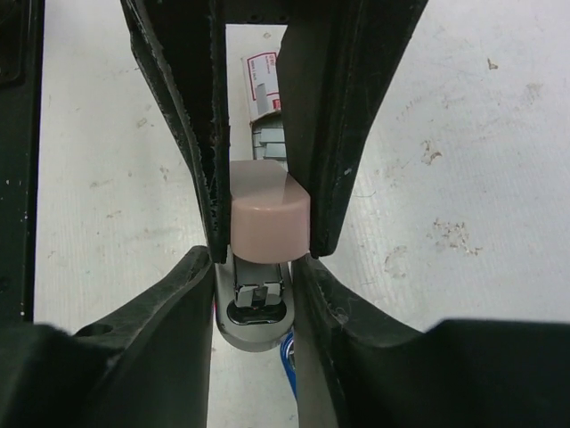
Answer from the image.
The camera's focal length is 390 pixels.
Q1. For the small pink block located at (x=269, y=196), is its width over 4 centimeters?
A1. Nope.

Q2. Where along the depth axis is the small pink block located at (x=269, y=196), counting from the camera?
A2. 10.1 centimeters.

